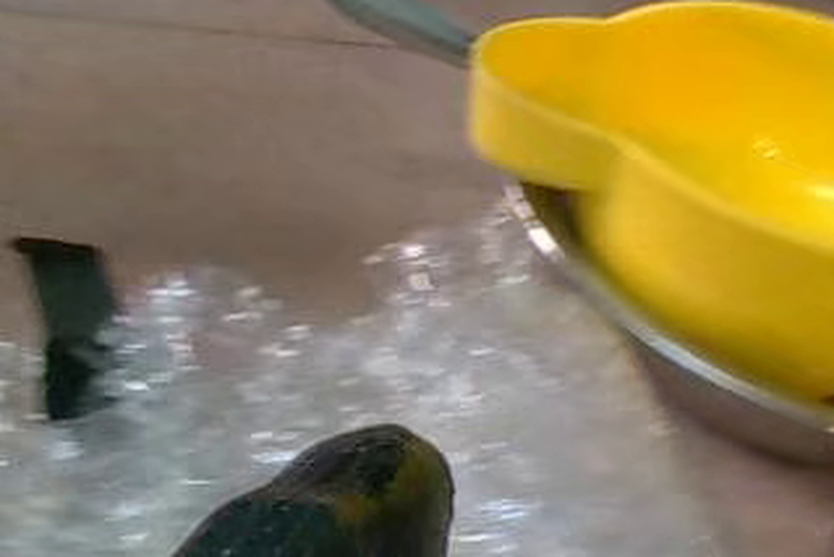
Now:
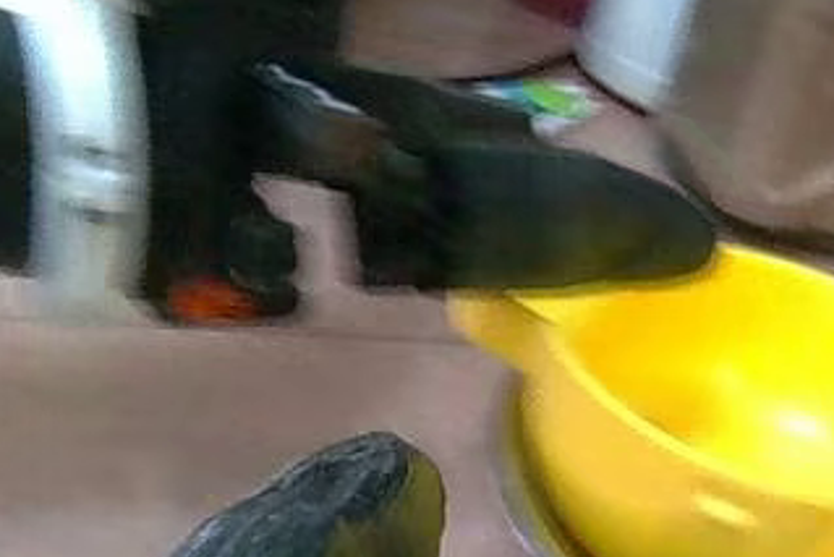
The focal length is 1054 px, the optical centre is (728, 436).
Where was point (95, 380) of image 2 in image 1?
[74, 68]
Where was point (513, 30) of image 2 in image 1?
out of view
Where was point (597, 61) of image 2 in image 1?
out of view
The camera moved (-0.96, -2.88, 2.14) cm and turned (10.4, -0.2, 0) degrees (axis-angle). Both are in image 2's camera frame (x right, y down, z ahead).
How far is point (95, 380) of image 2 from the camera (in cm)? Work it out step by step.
In image 1: (74, 68)
Lens distortion: small
Corrected for the turn = (74, 68) rotated by (-10.4, 0.2, 0) degrees = (108, 272)
Parallax in y = 272 - 380 = -108 px
Pixels from centre = 272 - 436 = -164 px
Depth = (focal length * move down - pixels from centre * move ahead) / parallax = (1054 * (-2.88) - (-164) * 2.14) / (-108) = (-3035.52 - (-350.96)) / (-108) = -2684.56 / (-108) = 24.9 cm
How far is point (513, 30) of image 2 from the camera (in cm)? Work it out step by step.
In image 1: out of view, so can't triangulate
Depth: about 56.8 cm
